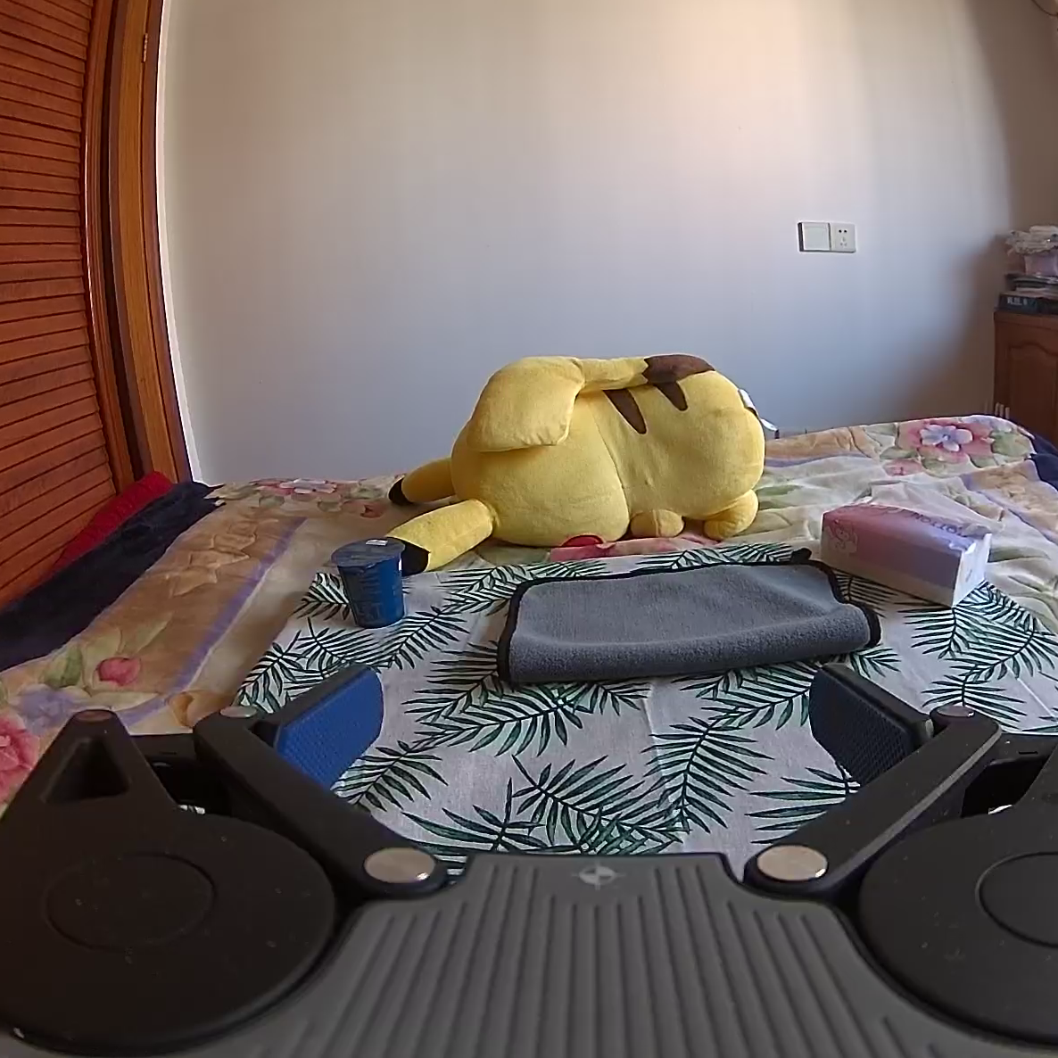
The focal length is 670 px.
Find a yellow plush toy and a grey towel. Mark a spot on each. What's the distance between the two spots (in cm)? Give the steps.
Yellow plush toy: at (566, 448), depth: about 73.9 cm
Grey towel: at (646, 624), depth: about 52.5 cm
Difference across the image: about 17.8 cm
Depth difference = 73.9 - 52.5 = 21.4 cm
Straight-line distance = sqrt(difference across the image^2 + depth difference^2) = sqrt(17.8^2 + 21.4^2) = 27.8 cm
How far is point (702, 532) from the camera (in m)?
0.81
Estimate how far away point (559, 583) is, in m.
0.61
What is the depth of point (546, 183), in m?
1.56
